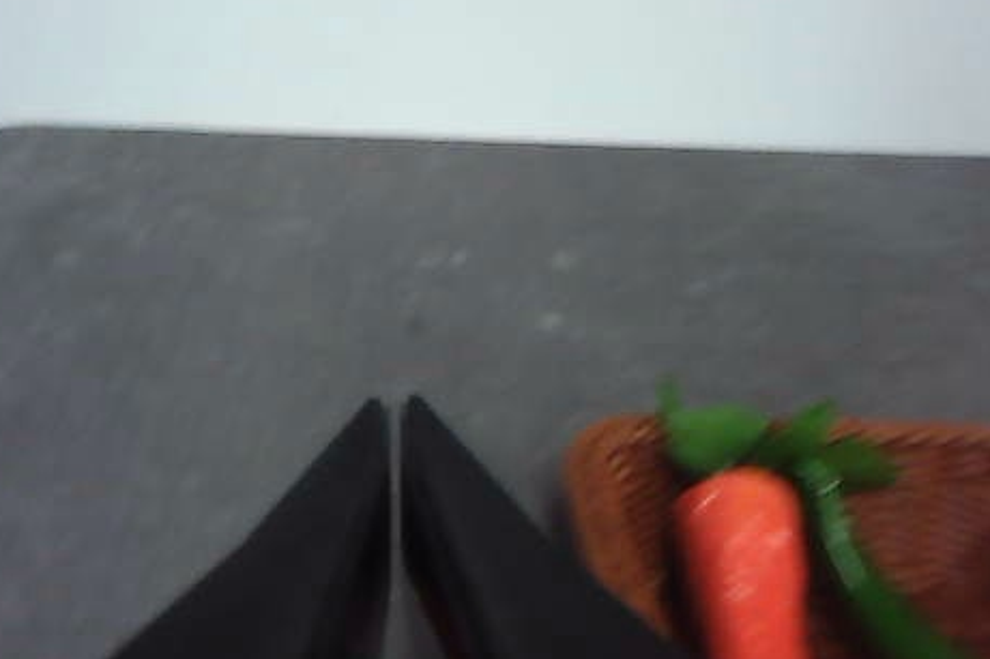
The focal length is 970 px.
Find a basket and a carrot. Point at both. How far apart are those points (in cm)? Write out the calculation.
Basket: pixel (965, 533), depth: about 37.6 cm
Carrot: pixel (739, 522), depth: about 32.4 cm
Offset across the image: about 10.6 cm
Depth offset = 37.6 - 32.4 = 5.2 cm
Total distance = sqrt(offset across the image^2 + depth offset^2) = sqrt(10.6^2 + 5.2^2) = 11.8 cm
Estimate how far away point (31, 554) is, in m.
0.389
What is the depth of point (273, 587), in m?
0.081
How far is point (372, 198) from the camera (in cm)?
69.8
